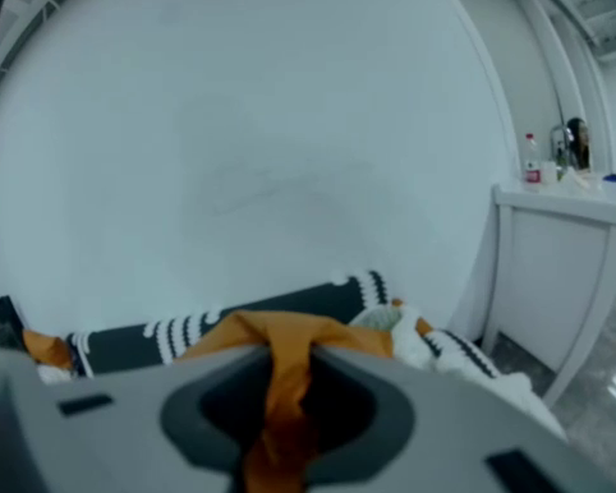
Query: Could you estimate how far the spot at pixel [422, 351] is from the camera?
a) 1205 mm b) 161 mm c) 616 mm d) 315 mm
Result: d
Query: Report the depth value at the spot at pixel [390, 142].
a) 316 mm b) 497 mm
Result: b
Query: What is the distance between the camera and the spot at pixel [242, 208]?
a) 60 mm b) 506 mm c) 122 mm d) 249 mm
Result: b
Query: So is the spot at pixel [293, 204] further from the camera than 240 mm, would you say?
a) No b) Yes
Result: b
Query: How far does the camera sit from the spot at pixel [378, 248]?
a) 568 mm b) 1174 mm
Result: a
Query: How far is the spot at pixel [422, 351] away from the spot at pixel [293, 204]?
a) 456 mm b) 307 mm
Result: a
